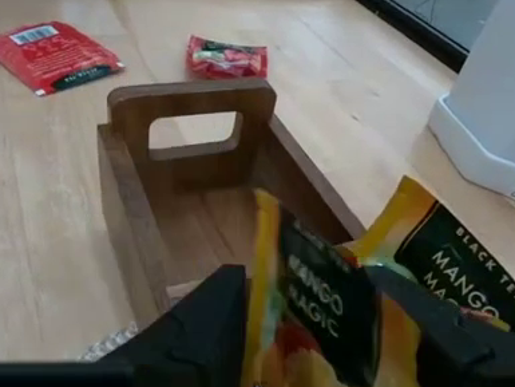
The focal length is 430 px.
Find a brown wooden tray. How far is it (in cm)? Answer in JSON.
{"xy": [178, 197], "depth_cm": 20.2}
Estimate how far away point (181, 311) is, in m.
0.07
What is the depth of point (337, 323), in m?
0.09
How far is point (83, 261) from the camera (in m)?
0.19
